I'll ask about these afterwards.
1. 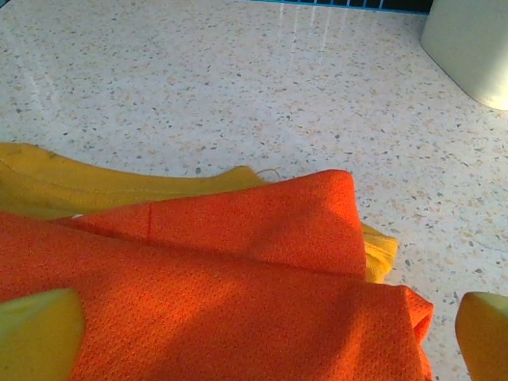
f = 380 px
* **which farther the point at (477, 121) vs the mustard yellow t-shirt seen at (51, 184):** the point at (477, 121)
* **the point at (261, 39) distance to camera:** 331 mm
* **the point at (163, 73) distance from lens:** 292 mm
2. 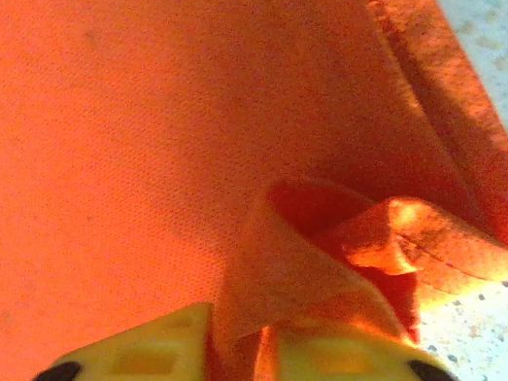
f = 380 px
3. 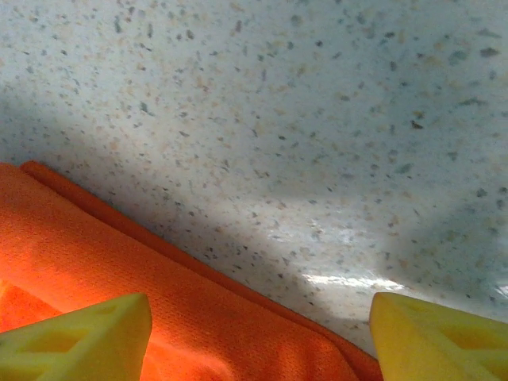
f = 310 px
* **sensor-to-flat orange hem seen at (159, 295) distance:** 111 mm
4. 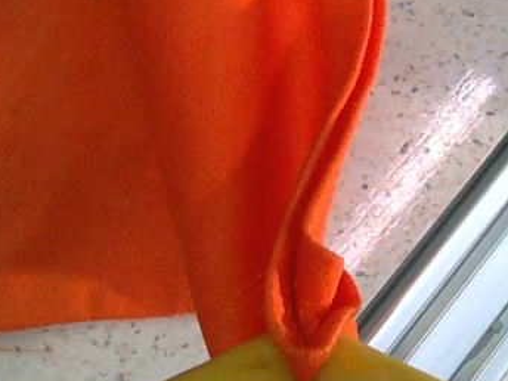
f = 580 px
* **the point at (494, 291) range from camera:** 243 mm
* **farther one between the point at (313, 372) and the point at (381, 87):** the point at (381, 87)
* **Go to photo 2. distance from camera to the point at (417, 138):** 82 mm
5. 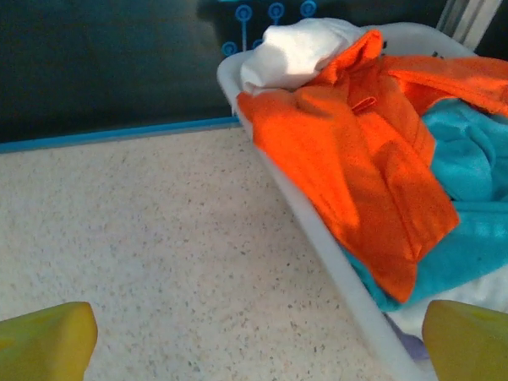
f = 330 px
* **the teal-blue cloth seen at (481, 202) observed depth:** 245 mm
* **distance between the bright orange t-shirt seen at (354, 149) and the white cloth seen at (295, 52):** 120 mm
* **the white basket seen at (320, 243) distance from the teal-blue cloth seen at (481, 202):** 138 mm
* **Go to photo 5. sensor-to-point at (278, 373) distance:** 251 mm
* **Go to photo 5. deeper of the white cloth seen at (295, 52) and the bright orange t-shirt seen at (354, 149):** the white cloth
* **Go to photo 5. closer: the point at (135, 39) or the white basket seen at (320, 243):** the white basket seen at (320, 243)
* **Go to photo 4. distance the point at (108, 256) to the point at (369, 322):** 106 mm
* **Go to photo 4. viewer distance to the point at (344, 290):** 95 mm
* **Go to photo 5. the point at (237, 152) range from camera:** 404 mm
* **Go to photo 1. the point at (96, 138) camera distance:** 242 mm
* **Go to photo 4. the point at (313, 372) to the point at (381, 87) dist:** 173 mm
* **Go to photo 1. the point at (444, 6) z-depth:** 296 mm
